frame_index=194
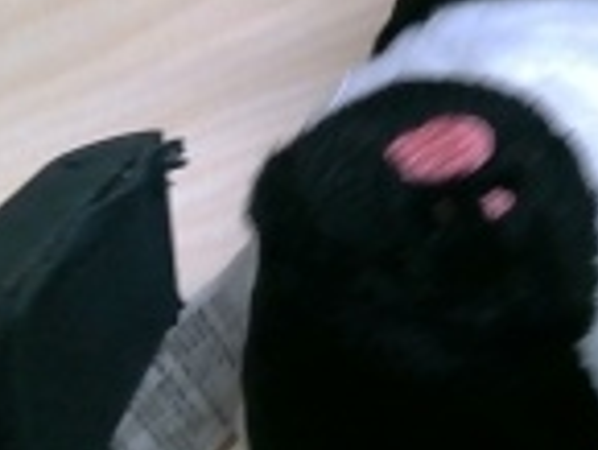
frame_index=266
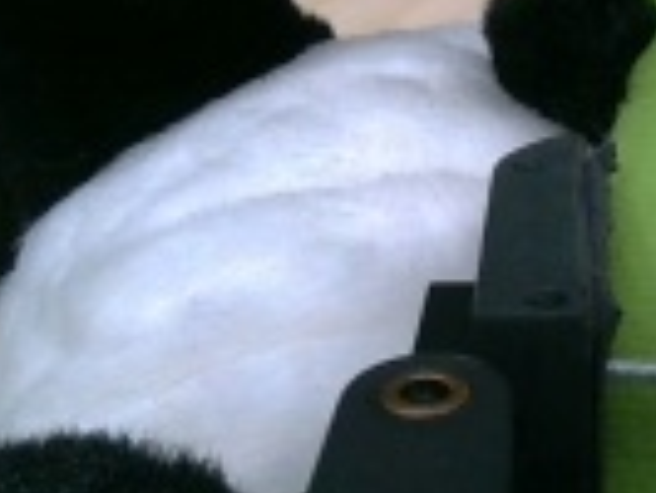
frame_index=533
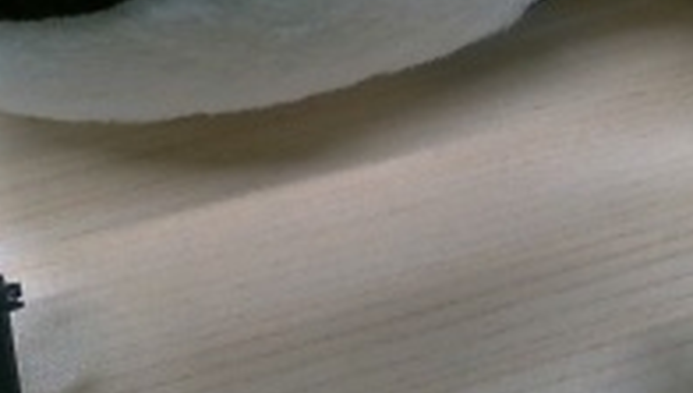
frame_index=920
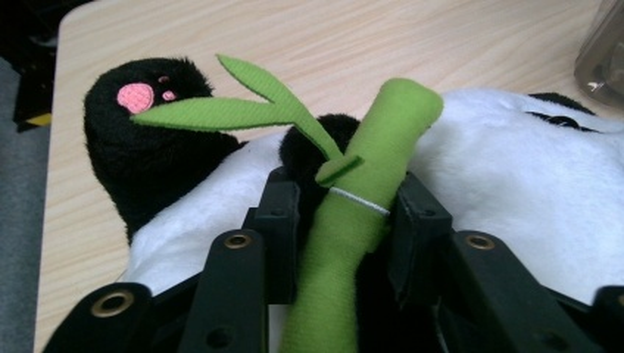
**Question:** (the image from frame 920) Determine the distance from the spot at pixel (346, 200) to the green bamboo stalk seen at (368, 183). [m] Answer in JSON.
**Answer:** {"answer_m": 0.007}

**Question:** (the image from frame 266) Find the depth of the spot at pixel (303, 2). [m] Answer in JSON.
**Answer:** {"answer_m": 0.298}

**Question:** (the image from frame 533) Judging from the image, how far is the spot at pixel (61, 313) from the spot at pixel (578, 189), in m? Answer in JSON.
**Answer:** {"answer_m": 0.077}

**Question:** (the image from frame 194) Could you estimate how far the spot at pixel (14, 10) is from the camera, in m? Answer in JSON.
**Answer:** {"answer_m": 0.274}

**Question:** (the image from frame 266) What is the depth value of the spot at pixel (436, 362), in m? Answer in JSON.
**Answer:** {"answer_m": 0.073}

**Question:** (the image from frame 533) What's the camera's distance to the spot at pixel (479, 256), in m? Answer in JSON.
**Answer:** {"answer_m": 0.111}

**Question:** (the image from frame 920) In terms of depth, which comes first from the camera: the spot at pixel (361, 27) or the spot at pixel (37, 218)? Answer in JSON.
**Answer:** {"answer": "spot at pixel (361, 27)"}

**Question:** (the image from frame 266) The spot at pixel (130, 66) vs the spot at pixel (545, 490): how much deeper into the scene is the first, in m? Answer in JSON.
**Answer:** {"answer_m": 0.057}

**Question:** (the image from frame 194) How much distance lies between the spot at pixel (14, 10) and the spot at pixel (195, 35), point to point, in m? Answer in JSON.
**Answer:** {"answer_m": 0.052}

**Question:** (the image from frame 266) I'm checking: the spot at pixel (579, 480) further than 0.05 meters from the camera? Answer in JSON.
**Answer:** {"answer": true}

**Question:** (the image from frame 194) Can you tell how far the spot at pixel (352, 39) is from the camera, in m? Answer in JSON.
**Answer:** {"answer_m": 0.284}

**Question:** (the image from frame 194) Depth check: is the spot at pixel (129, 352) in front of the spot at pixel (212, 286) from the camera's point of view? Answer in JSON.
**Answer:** {"answer": true}

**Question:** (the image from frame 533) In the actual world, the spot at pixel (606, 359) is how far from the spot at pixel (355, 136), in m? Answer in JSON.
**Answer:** {"answer_m": 0.049}

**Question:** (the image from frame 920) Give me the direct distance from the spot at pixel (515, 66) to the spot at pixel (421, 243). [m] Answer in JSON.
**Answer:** {"answer_m": 0.211}

